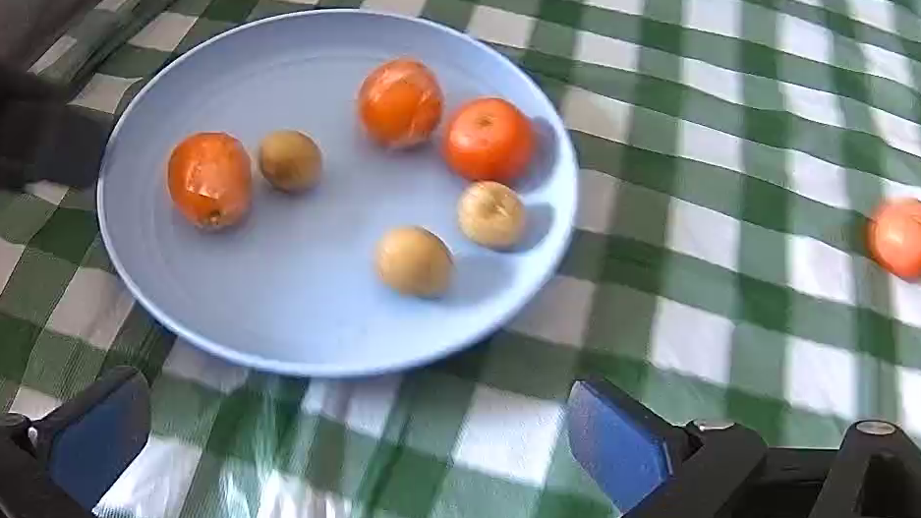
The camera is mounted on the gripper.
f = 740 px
For grasp planning: is the width of the small brown fruit near 290,159 more than 1 centimetre? Answer in JSON.

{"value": true}

On screen, must the small brown fruit near 290,159 move down or up to reach the loose orange fruit near 906,237? Answer in JSON.

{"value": "down"}

with the blue plate near 210,305 as reference, is the small brown fruit near 290,159 up or down in the image
Answer in JSON.

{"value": "up"}

